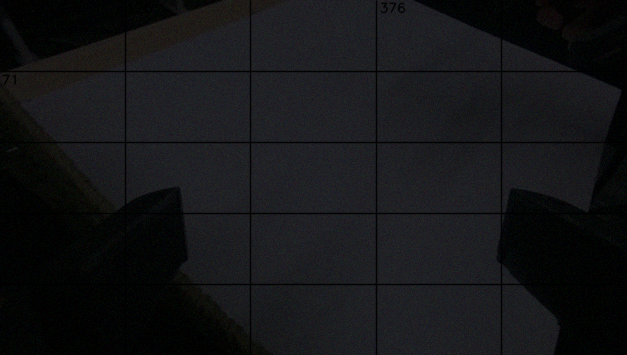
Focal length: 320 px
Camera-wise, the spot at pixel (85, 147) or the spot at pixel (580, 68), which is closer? the spot at pixel (85, 147)
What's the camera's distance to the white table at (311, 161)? 13.0 inches
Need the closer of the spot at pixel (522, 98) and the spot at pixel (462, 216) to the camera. the spot at pixel (462, 216)
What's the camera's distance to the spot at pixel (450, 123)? 15.5 inches
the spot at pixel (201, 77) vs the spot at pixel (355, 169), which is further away the spot at pixel (201, 77)
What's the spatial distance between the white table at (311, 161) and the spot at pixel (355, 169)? 1.8 inches
